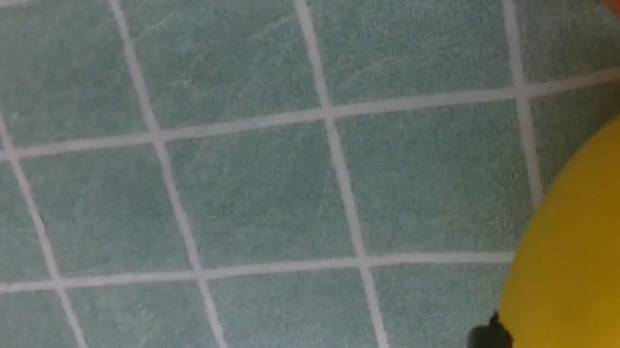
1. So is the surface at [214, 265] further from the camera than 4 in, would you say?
yes
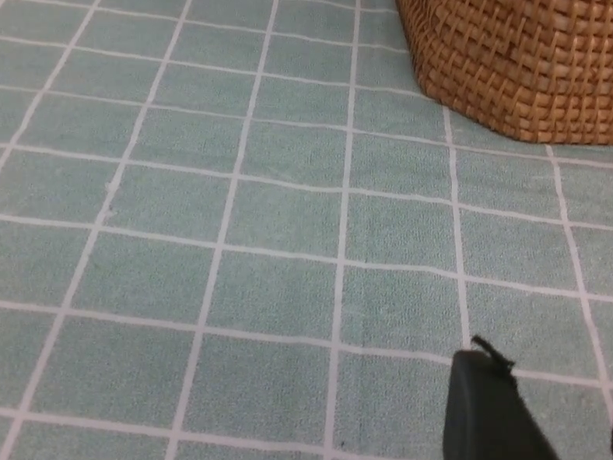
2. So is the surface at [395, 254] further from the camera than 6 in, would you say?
yes
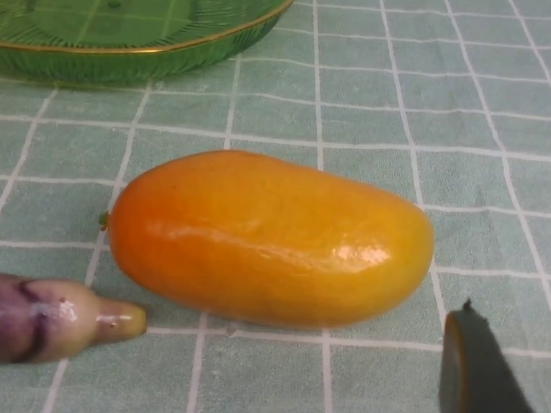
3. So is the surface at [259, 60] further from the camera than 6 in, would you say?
yes
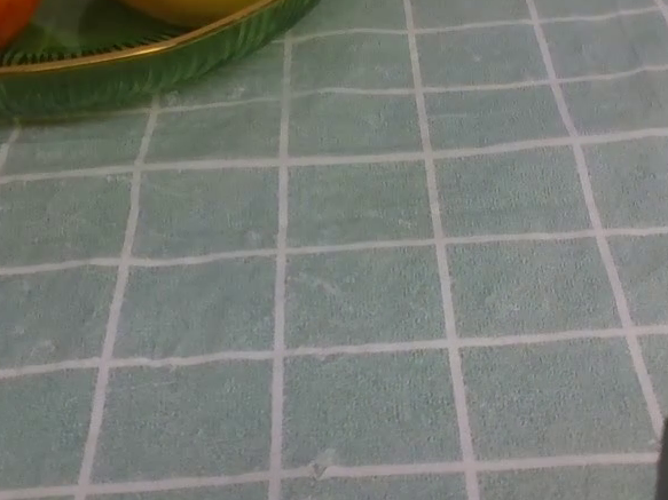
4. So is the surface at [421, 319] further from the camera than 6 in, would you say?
yes
